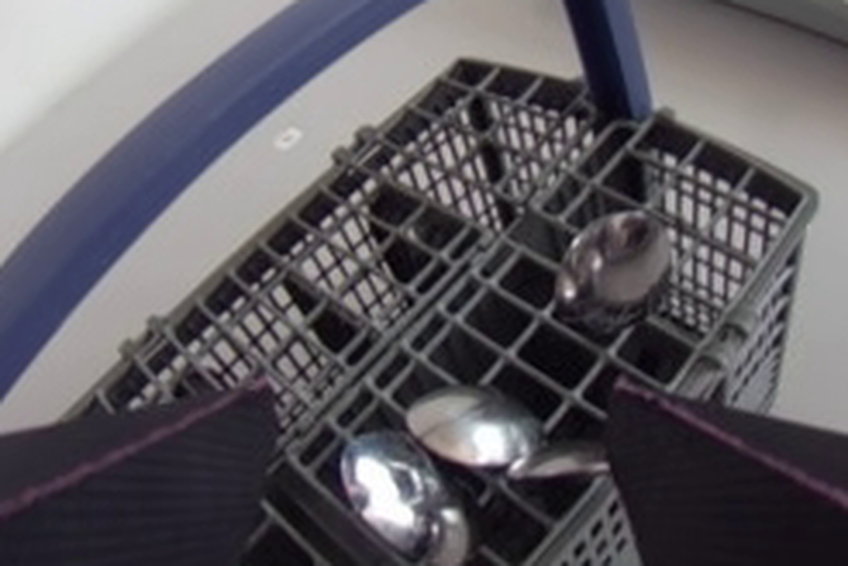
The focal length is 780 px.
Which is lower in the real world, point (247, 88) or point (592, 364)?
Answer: point (592, 364)
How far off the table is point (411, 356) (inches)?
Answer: 4.8 inches
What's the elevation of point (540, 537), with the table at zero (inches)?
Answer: 4.6 inches
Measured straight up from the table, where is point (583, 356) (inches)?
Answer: 4.7 inches
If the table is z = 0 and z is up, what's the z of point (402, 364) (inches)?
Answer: 4.7 inches
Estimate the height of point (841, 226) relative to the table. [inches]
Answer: 0.0 inches
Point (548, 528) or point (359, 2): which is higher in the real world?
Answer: point (359, 2)
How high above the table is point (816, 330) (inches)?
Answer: 0.0 inches
